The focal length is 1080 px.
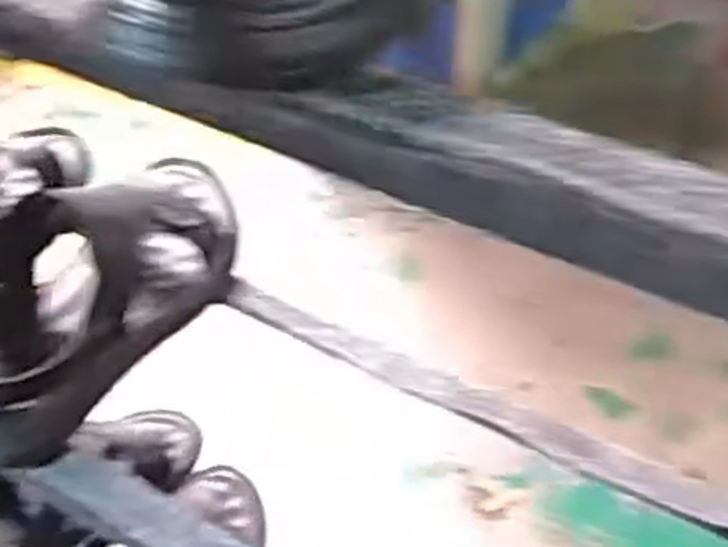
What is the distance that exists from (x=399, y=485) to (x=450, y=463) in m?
0.111

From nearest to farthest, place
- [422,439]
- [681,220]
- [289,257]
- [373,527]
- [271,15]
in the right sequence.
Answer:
[681,220] → [271,15] → [373,527] → [422,439] → [289,257]

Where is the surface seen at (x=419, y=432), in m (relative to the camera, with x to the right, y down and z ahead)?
(0.113, 0.324, 2.196)

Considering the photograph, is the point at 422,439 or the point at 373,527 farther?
the point at 422,439

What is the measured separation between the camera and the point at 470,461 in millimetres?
2148

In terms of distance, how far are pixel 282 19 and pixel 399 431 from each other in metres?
1.905

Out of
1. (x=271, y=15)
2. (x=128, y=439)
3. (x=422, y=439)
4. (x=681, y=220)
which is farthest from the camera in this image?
(x=422, y=439)

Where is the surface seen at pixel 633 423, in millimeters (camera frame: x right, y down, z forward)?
(553, 308, 2249)

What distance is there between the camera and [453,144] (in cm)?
31.6

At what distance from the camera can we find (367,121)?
13.03 inches

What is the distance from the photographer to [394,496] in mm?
2099

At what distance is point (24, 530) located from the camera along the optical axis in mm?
932

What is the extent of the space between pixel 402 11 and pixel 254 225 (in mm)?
2147

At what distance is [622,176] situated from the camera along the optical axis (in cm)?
30.5

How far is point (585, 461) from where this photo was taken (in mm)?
621

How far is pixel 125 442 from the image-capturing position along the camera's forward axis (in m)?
0.978

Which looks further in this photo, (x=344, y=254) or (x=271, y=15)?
(x=344, y=254)

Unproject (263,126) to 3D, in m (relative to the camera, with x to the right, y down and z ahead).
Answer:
(-0.033, -0.048, 0.354)

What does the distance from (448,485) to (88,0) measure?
6.188 ft

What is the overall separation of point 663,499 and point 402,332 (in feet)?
6.467

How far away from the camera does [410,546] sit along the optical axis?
1.943 m

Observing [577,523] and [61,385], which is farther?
[577,523]

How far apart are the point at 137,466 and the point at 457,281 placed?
1659 millimetres
